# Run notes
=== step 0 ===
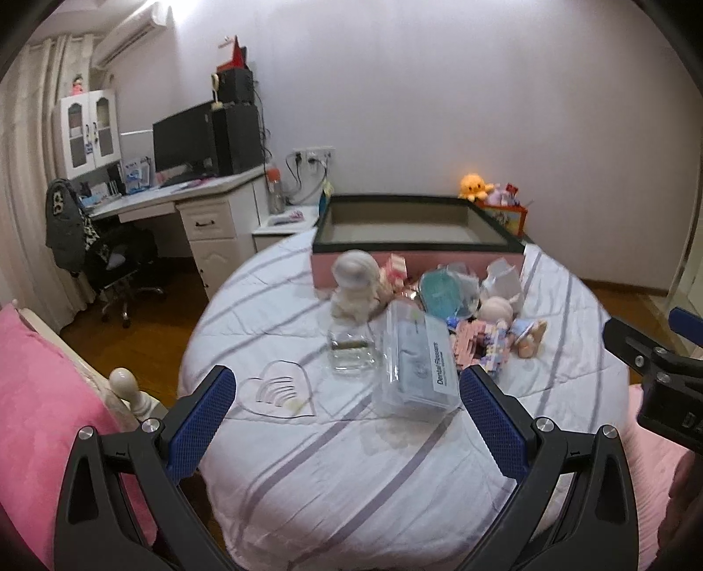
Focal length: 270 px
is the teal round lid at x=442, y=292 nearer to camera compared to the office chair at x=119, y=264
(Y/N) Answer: Y.
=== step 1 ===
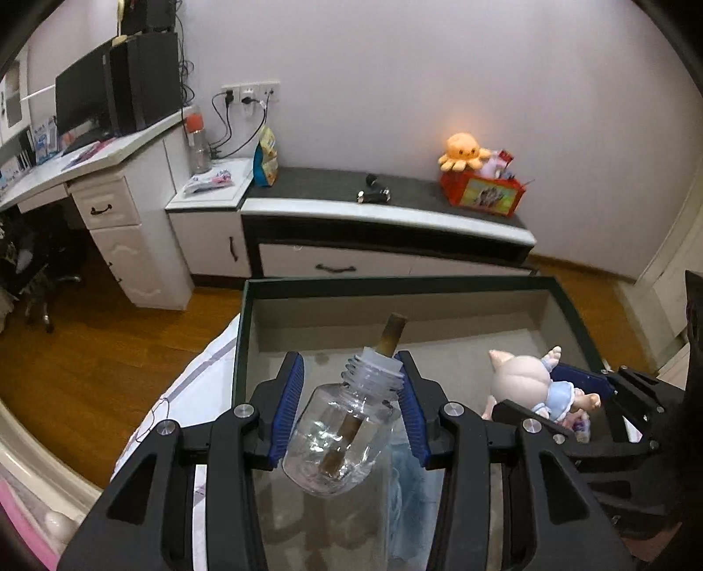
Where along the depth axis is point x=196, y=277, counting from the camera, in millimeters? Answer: 1084
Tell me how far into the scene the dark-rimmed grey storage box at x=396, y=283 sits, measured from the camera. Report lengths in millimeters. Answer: 193
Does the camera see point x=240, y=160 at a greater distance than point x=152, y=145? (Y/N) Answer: Y.
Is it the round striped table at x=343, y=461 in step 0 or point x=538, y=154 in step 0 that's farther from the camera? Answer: point x=538, y=154 in step 0
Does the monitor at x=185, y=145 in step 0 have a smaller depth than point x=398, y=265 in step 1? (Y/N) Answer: N.
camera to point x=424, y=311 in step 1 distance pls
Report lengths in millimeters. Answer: 213
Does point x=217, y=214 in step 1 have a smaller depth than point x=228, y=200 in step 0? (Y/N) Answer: Y.
